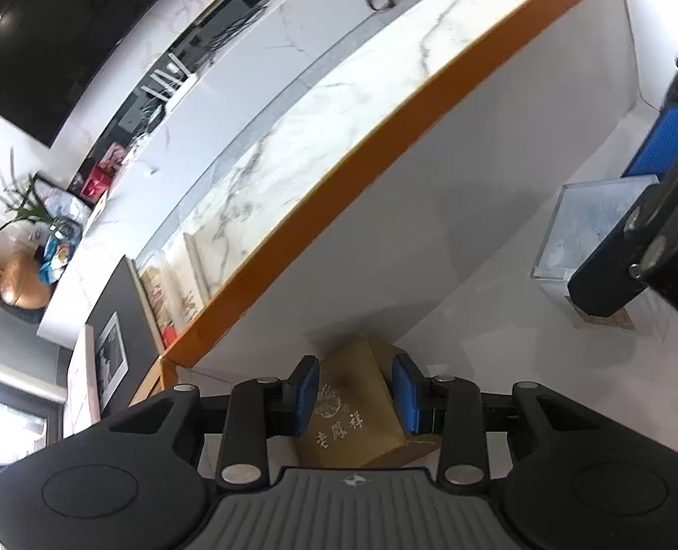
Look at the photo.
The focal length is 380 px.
Which of point (136, 415) and the cube seen at (591, 225) is at the greater distance from the camera? The cube seen at (591, 225).
I'm wondering how far point (392, 25) is from the cube seen at (591, 225). 40.6 centimeters.
What's the distance from my viewpoint to point (36, 178)? 142.7 centimeters.
